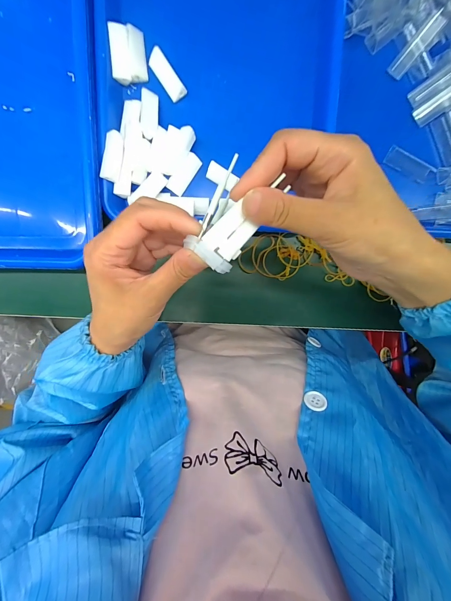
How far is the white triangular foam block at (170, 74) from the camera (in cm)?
28.0
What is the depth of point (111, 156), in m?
0.269
